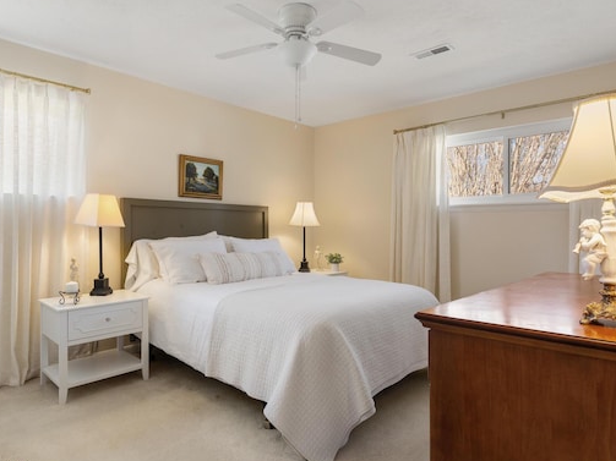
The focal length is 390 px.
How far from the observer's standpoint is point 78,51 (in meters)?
2.92

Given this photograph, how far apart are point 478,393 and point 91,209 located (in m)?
2.74

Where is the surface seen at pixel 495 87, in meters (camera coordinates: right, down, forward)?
(1.79, -1.37, 3.84)

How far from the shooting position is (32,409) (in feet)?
7.67

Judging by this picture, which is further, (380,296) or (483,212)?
(483,212)

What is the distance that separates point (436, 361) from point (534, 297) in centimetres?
55

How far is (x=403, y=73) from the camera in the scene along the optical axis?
11.5ft

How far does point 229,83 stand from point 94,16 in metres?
1.36

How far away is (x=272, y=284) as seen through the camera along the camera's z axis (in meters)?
3.03

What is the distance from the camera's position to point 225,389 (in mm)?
2704

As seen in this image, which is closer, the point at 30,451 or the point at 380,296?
the point at 30,451

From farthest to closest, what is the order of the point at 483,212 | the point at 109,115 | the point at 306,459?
1. the point at 483,212
2. the point at 109,115
3. the point at 306,459

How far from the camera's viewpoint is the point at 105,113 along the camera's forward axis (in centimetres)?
321

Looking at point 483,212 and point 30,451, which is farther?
point 483,212

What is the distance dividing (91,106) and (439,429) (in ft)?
11.0

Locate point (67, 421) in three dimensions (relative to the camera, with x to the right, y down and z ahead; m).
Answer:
(-1.42, 1.13, 2.21)

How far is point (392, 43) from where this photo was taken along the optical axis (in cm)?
290

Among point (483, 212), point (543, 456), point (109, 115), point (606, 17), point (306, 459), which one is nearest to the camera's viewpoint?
point (543, 456)

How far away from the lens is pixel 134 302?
276 centimetres

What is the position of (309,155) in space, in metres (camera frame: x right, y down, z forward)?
(0.01, -1.01, 5.24)

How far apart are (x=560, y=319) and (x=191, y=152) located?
11.5 feet

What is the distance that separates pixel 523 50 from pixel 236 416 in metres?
3.34

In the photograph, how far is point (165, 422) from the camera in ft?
7.34
